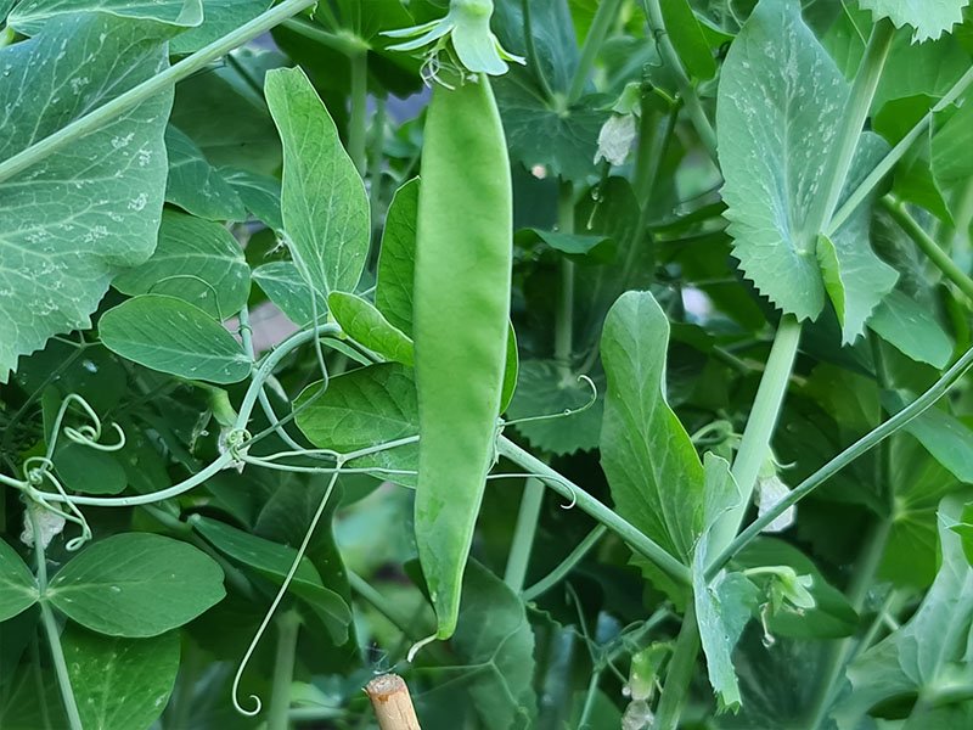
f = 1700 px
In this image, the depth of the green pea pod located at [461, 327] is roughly 25.7 centimeters.
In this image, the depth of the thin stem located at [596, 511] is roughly 30.7 centimeters.
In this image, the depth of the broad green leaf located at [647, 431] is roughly 31.2 centimeters.
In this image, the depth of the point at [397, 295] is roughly 28.9 centimeters.
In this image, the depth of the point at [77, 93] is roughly 29.9 centimeters.
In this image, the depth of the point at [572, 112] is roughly 40.0 centimeters.
